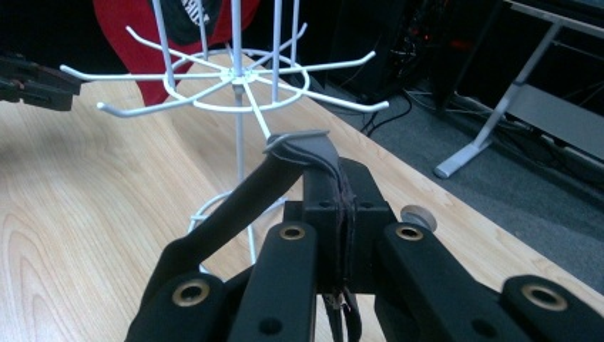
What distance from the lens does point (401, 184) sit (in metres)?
0.46

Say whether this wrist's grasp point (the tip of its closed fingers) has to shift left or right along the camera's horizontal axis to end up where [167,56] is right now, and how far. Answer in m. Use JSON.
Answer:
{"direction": "left", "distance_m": 0.105}

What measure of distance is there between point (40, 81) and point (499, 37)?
2.02 meters

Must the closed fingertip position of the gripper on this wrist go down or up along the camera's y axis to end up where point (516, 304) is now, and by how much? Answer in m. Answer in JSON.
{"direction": "down", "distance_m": 0.017}

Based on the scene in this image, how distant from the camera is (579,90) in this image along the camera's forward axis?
133.3 centimetres

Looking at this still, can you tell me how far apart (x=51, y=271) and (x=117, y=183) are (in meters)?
0.12

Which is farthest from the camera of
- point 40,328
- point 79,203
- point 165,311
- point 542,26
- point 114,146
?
point 542,26

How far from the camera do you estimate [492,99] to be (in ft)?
6.01

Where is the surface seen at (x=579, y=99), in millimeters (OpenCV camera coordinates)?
(1175, -303, 1302)

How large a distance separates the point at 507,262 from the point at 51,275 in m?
0.51

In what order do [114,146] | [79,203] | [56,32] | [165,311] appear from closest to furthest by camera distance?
[165,311]
[79,203]
[114,146]
[56,32]

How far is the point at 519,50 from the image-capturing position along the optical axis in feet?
5.36

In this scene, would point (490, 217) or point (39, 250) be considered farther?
point (490, 217)

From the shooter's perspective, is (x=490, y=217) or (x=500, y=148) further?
(x=500, y=148)

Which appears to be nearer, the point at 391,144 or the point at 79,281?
the point at 79,281

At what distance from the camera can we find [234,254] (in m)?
0.34

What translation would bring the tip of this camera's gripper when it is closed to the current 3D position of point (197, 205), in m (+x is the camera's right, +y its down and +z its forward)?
(-0.138, 0.037, 0.272)

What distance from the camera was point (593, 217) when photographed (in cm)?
134.0

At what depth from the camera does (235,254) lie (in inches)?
13.47

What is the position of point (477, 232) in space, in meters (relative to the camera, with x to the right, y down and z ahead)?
(0.235, 0.083, 0.411)

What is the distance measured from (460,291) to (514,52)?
2.06 metres

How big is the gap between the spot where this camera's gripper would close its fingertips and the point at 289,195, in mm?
304

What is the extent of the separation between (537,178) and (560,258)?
0.48m

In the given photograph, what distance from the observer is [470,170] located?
58.09 inches

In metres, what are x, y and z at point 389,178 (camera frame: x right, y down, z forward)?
(0.133, 0.012, 0.467)

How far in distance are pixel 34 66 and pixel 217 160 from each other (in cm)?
23.2

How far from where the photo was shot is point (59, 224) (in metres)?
0.34
